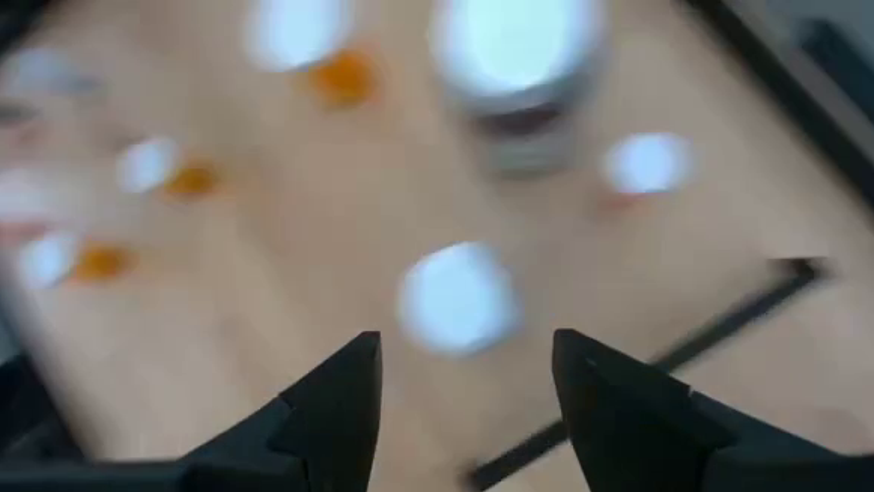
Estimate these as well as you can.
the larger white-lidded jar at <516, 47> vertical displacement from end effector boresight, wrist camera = Up by 70 millimeters
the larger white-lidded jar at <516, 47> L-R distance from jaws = Right by 20 millimeters
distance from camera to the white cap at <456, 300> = 213 millimeters
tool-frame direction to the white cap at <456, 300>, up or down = Down
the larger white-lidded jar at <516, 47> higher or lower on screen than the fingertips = Higher
